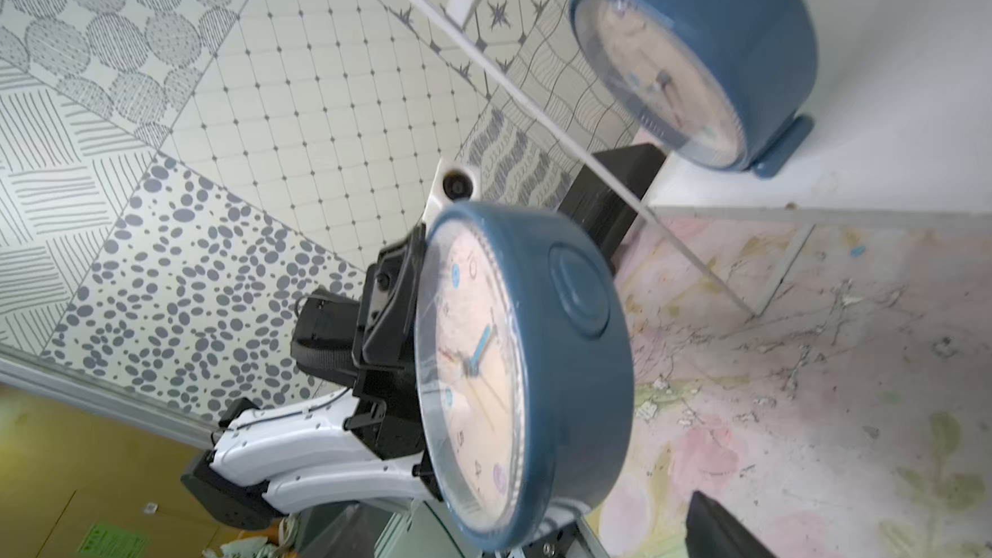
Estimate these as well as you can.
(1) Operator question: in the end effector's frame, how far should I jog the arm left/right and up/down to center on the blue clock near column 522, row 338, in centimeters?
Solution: Shift 0.2 centimeters left and 3.6 centimeters up.
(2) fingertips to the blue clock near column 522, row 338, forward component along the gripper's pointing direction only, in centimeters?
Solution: Close to 2.4 centimeters.
